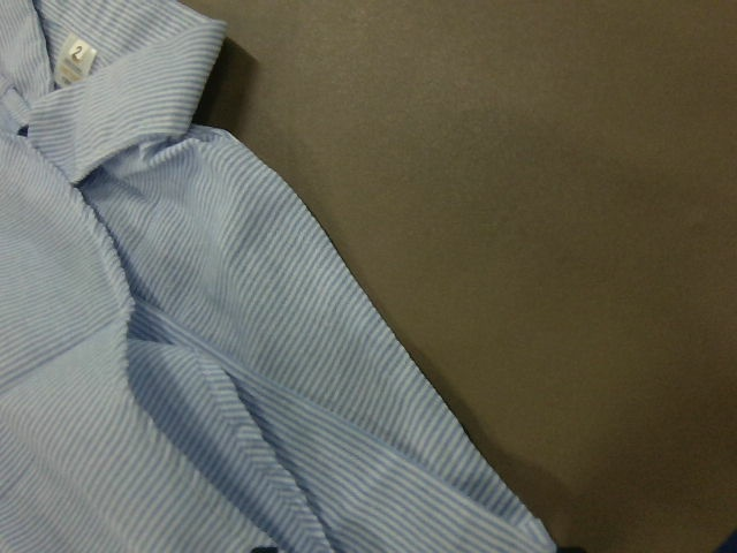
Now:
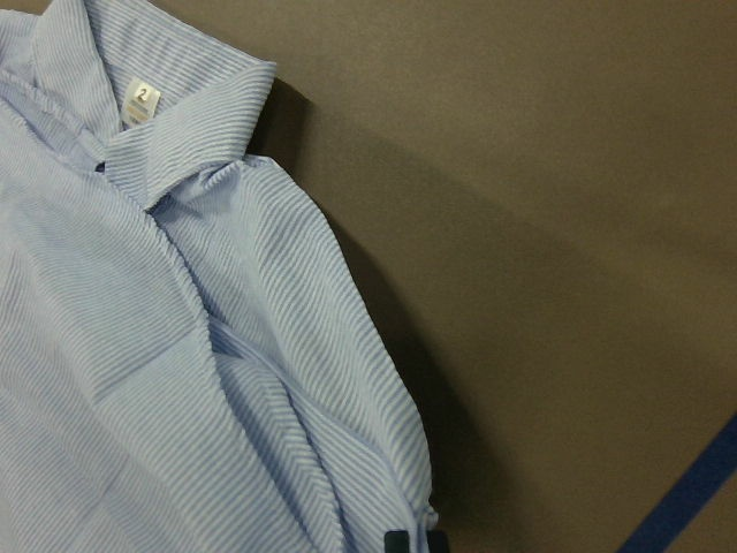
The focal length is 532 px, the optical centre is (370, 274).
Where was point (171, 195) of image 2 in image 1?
[103, 168]
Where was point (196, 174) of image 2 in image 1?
[134, 147]
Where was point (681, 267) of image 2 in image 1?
[708, 291]
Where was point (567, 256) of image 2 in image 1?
[567, 268]
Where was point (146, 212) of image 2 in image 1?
[73, 185]
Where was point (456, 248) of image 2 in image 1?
[434, 249]
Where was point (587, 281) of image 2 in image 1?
[591, 300]
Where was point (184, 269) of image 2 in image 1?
[113, 251]
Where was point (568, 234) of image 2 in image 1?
[570, 241]
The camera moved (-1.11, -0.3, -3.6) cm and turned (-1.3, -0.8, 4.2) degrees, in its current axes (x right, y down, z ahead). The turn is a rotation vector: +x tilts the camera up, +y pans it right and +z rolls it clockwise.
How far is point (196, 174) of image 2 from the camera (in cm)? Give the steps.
In image 1: (134, 147)
Lens distortion: small
With the camera's turn undone = (134, 147) rotated by (1.3, 0.8, -4.2) degrees = (133, 152)
Parallax in x = 133 - 196 = -63 px
Pixels from centre = 133 - 370 = -237 px
Depth = (focal length * move right - pixels from centre * move ahead) / parallax = (532 * (-1.11) - (-237) * (-3.6)) / (-63) = (-590.52 - 853.2) / (-63) = -1443.72 / (-63) = 22.9 cm
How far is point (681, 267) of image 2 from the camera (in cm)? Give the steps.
In image 1: (708, 291)
Lens distortion: small
With the camera's turn undone = (708, 291) rotated by (1.3, 0.8, -4.2) degrees = (718, 254)
Parallax in x = 718 - 681 = 37 px
Pixels from centre = 718 - 370 = 348 px
Depth = (focal length * move right - pixels from centre * move ahead) / parallax = (532 * (-1.11) - 348 * (-3.6)) / 37 = (-590.52 - (-1252.8)) / 37 = 662.28 / 37 = 17.9 cm
